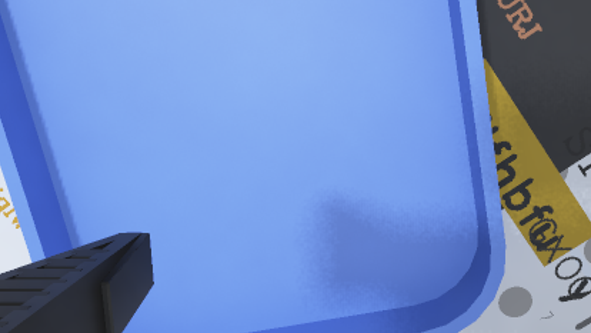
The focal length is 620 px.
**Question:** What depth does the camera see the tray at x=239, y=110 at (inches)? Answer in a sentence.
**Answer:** The distance between the lens and the tray at x=239, y=110 is 9.5 inches.

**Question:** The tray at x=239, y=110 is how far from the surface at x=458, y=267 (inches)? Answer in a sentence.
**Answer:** The estimated distance from the tray at x=239, y=110 to the surface at x=458, y=267 is 4.4 inches.

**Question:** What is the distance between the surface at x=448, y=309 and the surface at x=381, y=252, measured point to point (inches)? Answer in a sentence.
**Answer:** A straight line from the surface at x=448, y=309 to the surface at x=381, y=252 would be 1.4 inches long.

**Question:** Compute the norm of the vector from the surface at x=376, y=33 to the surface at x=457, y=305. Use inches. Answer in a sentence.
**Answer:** The direct distance between the surface at x=376, y=33 and the surface at x=457, y=305 works out to 4.4 inches.

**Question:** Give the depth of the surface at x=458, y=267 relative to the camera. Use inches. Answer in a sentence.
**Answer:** The surface at x=458, y=267 lies at roughly 10.0 inches from the camera.

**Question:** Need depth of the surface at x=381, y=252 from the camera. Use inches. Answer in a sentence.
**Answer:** The surface at x=381, y=252 has a depth from the camera of 10.0 inches.

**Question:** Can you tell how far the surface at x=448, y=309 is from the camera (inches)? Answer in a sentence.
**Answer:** The surface at x=448, y=309 has a depth from the camera of 9.7 inches.

